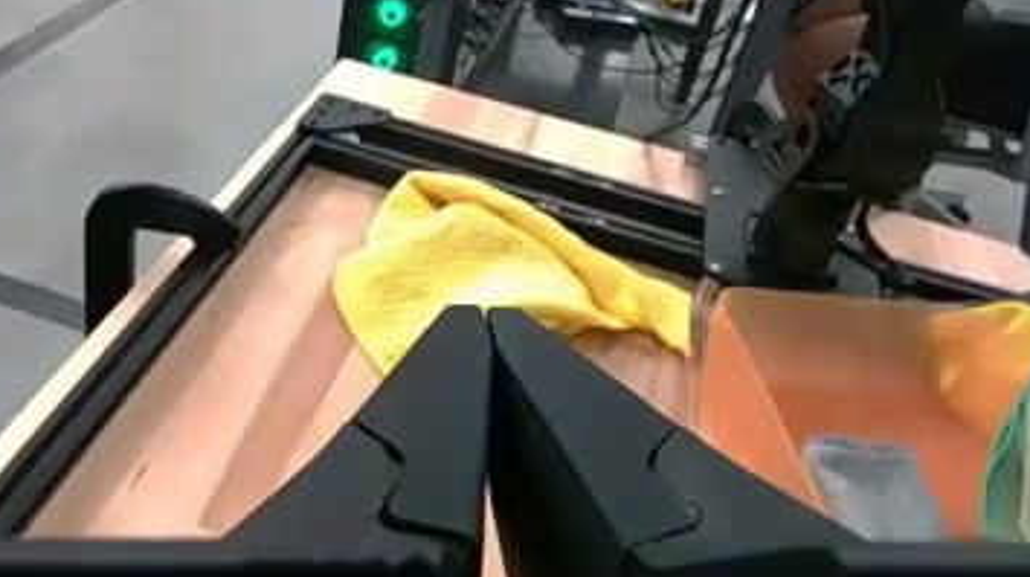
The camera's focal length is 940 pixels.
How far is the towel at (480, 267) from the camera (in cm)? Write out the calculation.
Actual size ≈ 18.3 cm
Edges: (333, 276), (614, 260)
Size in the image = sqrt((614 - 333)^2 + (276 - 260)^2) = 281 px
Distance = focal length * actual size / size in the image = 940 * 18.3 / 281 = 61.2 cm
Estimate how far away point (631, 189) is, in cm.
72.7
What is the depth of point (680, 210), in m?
0.710
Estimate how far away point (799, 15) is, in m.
1.512
